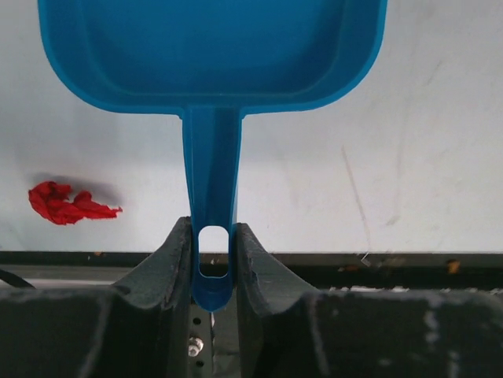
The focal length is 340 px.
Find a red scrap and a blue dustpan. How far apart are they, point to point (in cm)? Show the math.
Red scrap: pixel (64, 212), depth ≈ 20.7 cm
Blue dustpan: pixel (209, 61), depth ≈ 12.1 cm
Gap across the image ≈ 11.0 cm
Depth gap = 20.7 - 12.1 = 8.6 cm
Total distance = sqrt(gap across the image^2 + depth gap^2) = sqrt(11.0^2 + 8.6^2) = 14.0 cm
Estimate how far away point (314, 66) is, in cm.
11.9
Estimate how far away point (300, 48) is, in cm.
11.9
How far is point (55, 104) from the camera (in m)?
0.217
